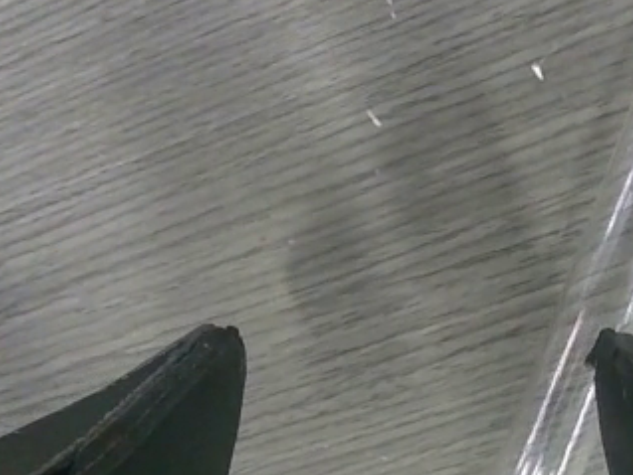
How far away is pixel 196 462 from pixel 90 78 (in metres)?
0.09

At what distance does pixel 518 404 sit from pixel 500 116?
0.06 metres

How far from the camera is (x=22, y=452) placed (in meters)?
0.09

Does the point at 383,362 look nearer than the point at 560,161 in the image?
No

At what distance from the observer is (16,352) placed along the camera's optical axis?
0.20 metres

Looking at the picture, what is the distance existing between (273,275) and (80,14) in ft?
0.22

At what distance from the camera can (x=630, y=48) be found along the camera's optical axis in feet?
0.48

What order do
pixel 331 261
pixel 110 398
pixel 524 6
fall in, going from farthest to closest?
1. pixel 331 261
2. pixel 524 6
3. pixel 110 398

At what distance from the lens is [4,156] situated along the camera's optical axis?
0.18 metres

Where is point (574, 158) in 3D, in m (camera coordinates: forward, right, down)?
(0.155, 0.053, -0.016)

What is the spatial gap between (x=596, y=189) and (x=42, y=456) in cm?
11.4

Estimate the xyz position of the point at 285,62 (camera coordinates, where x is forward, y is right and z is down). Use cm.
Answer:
(16.5, -0.6, -3.6)

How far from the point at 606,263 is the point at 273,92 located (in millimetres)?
78

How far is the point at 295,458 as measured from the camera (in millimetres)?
187

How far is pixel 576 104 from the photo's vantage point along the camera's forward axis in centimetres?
15.2

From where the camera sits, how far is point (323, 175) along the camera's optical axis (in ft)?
0.55

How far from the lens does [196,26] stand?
0.549 ft

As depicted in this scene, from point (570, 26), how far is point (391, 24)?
1.40 inches

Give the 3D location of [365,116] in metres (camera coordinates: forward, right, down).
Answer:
(0.163, 0.010, -0.025)

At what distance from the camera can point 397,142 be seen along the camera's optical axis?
16.3 centimetres

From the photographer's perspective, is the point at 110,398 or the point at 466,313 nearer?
the point at 110,398

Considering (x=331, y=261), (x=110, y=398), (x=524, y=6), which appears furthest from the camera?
(x=331, y=261)
